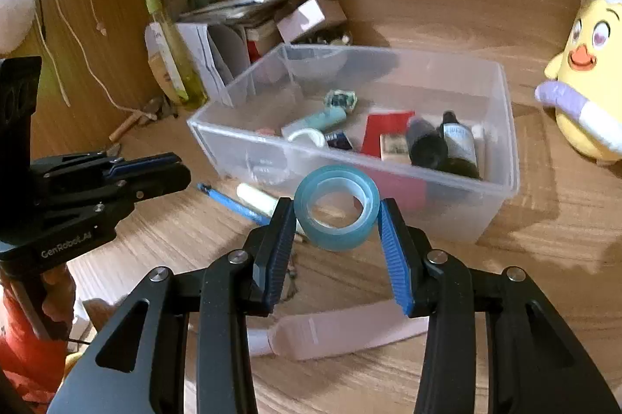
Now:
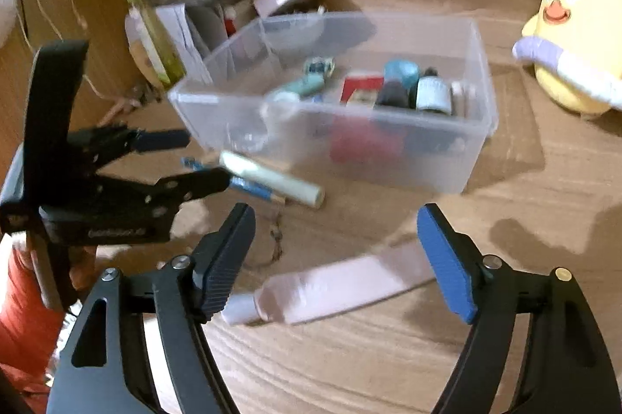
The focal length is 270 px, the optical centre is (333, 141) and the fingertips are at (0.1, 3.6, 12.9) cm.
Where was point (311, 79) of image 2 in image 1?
[333, 112]
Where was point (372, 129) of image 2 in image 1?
[397, 181]
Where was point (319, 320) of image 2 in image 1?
[329, 358]
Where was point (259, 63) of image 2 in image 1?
[280, 88]
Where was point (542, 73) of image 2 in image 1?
[563, 119]
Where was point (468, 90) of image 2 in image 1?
[489, 135]
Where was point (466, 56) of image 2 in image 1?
[489, 98]
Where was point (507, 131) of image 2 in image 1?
[525, 178]
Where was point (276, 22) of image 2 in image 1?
[300, 49]
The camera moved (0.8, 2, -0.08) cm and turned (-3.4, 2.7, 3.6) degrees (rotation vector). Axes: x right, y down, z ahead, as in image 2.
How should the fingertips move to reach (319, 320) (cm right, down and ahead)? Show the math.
Same point in image 1: (329, 358)
Lens distortion: too large to triangulate
Estimated depth ≈ 13.8 cm
Right of the camera ≈ -0.9 cm
Down from the camera ≈ 10.9 cm
Offset = (right, down, depth) - fingertips = (-0.9, 10.9, 13.8) - (0.1, 3.6, 12.9) = (-1.0, 7.3, 0.9) cm
Between the fingers? no
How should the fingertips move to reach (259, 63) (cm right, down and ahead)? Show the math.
Same point in image 1: (280, 88)
Lens distortion: too large to triangulate
Estimated depth ≈ 32.2 cm
Right of the camera ≈ -9.4 cm
Down from the camera ≈ -9.9 cm
Offset = (right, down, depth) - fingertips = (-9.4, -9.9, 32.2) - (0.1, 3.6, 12.9) = (-9.5, -13.5, 19.3) cm
Between the fingers? no
